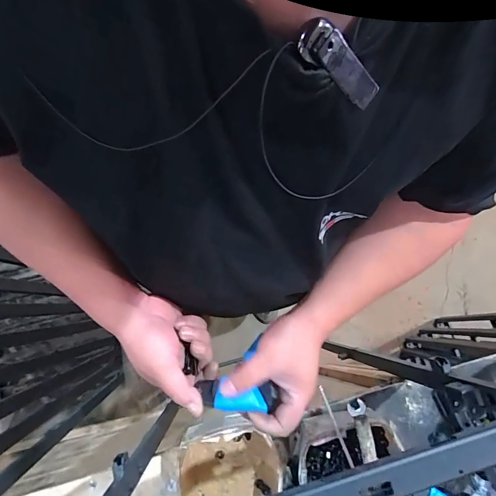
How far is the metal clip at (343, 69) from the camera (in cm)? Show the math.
Edges: (302, 26), (377, 92)
True size ≈ 5.6 cm
Apparent size = √((377 - 302)² + (92 - 26)²) = 100 px
Focal length ≈ 350 px
Depth = focal length × true size / apparent size = 350 × 5.6 / 100 = 19.6 cm
